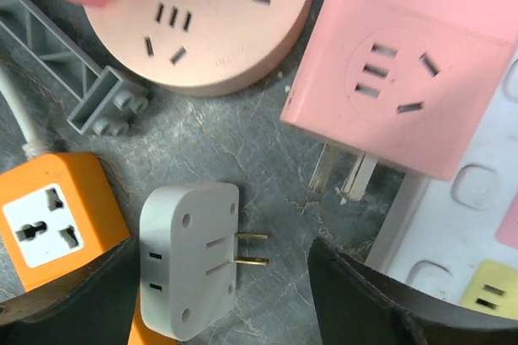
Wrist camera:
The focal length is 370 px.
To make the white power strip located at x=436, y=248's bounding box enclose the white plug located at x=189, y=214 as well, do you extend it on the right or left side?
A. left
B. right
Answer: A
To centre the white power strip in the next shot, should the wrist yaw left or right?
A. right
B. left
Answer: A
